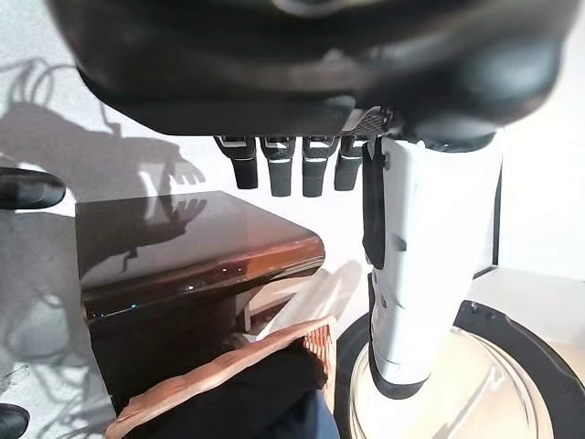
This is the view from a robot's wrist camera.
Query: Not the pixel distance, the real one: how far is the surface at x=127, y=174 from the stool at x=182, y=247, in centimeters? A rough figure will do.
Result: 30 centimeters
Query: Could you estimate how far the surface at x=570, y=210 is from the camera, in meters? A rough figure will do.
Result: 1.30 meters
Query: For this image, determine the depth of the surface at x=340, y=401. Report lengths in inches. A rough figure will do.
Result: 20 inches
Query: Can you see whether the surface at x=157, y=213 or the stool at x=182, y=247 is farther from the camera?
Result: the surface at x=157, y=213
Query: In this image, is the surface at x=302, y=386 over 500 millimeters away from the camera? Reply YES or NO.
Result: NO
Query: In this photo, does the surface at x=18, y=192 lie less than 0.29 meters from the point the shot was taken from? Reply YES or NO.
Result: NO
